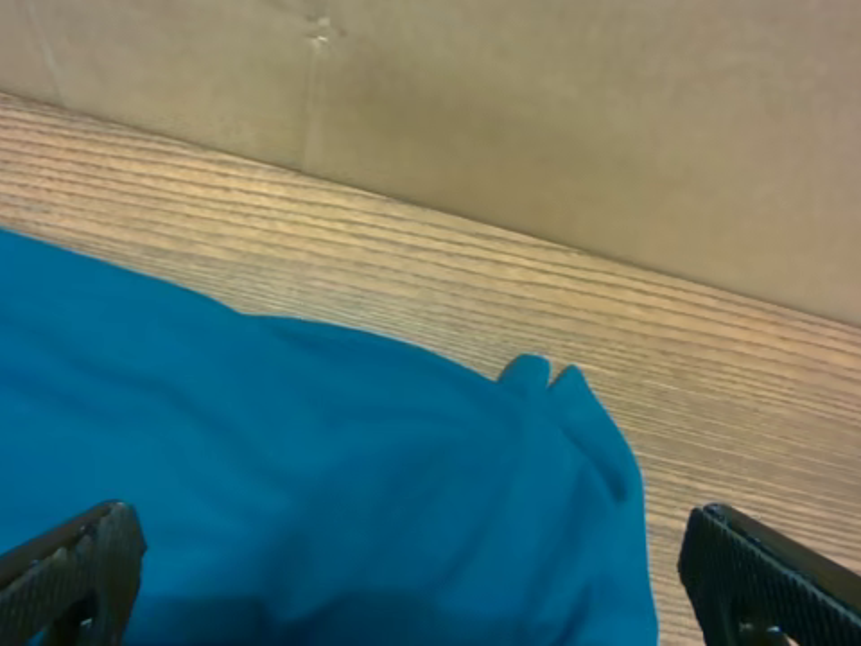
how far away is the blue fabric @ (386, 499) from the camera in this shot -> 29.4cm
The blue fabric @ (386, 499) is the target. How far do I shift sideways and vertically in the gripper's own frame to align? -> Left 1.3cm, down 13.3cm
